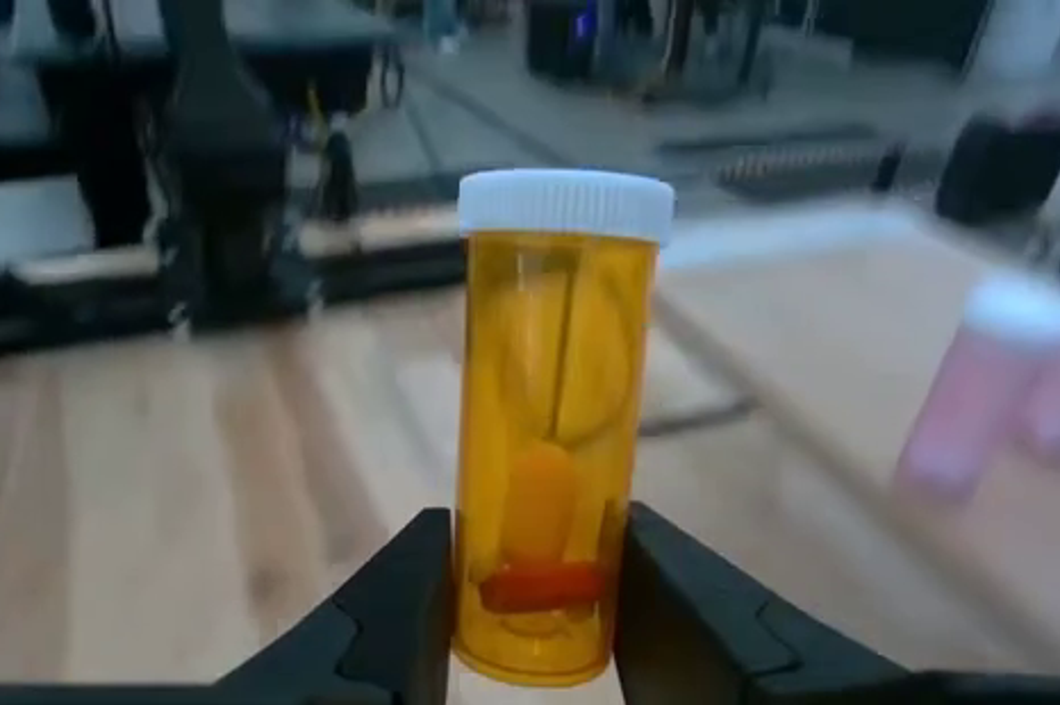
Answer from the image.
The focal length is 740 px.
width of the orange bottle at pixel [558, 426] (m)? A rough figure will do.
0.02 m.
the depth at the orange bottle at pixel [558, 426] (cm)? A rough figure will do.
9 cm.
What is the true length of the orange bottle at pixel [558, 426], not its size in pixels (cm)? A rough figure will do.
6 cm.
